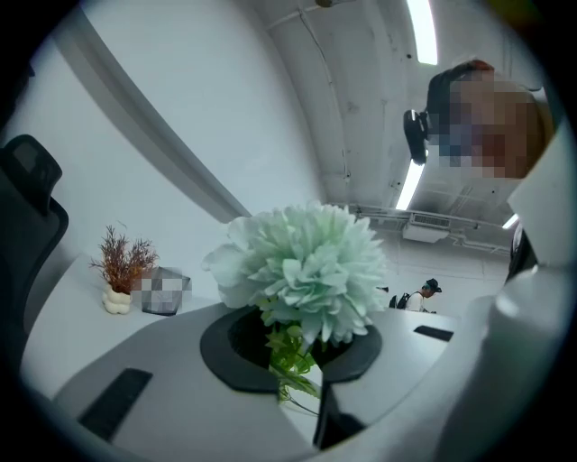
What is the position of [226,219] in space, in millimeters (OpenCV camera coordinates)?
(-468, -70, 1012)

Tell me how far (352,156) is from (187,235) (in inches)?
96.23

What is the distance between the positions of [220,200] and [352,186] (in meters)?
2.441

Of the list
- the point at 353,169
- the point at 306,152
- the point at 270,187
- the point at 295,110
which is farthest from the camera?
the point at 353,169

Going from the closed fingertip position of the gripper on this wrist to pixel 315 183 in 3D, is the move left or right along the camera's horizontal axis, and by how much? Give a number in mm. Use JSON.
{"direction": "right", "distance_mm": 476}

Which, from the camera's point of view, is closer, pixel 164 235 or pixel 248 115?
pixel 164 235

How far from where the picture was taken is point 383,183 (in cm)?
212.5

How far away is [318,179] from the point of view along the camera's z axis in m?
2.247

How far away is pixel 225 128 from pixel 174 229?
704mm

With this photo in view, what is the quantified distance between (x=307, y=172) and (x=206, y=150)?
4.788ft

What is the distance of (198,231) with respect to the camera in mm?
821

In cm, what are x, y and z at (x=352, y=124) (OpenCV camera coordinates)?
(92.9, -148.8, 154.5)

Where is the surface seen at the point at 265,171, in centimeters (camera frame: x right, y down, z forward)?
(-18.0, -48.4, 110.2)

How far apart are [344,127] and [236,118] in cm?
164.5

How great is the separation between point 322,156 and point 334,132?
0.469 m

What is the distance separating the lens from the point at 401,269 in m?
2.409

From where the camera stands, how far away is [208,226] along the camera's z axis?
885mm

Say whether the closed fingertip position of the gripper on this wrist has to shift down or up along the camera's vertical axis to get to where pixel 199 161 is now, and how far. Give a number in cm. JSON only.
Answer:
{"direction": "up", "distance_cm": 42.7}

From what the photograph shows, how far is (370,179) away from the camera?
7.116 feet

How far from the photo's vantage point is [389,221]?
2.866m

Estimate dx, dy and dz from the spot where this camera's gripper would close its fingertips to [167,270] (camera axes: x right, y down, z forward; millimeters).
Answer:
(-485, 113, 319)

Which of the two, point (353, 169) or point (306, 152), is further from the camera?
point (353, 169)

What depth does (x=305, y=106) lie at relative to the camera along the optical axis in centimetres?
144.8

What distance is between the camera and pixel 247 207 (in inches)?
38.86

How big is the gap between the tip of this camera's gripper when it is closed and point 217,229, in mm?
991

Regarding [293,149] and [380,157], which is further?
[380,157]

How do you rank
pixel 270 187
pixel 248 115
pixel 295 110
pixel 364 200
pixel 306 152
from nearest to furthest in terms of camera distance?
pixel 248 115
pixel 270 187
pixel 295 110
pixel 306 152
pixel 364 200
